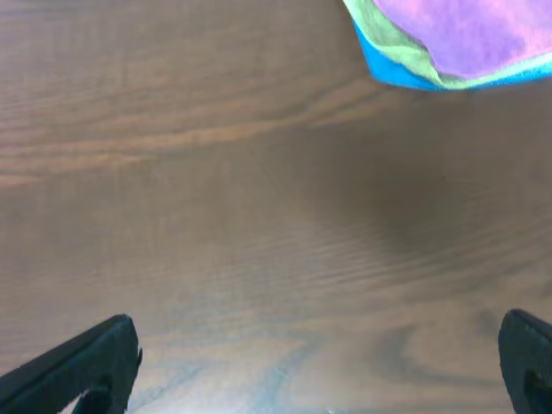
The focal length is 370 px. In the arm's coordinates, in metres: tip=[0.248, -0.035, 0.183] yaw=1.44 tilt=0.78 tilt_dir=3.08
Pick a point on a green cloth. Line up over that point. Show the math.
Green cloth: pixel (395, 44)
Spot straight below the gripper: (327, 340)
Error right in the image ≈ 0.060 m
Error up in the image ≈ 0.242 m
Image right, in the arm's axes = (cos(yaw), sin(yaw)) = (cos(1.44), sin(1.44)) = (0.130, 0.991)
Image up, in the arm's axes = (-sin(yaw), cos(yaw)) = (-0.991, 0.130)
Move = error right * image right + error up * image up = 0.060 * (0.130, 0.991) + 0.242 * (-0.991, 0.130) = (-0.232, 0.091) m
Goal = tip + move = (0.248, -0.035) + (-0.232, 0.091) = (0.016, 0.056) m
Length of the move = sqrt((-0.232)^2 + 0.091^2) = 0.249 m
Lined up to begin with (within 0.02 m)? 0.249 >= 0.02, so no
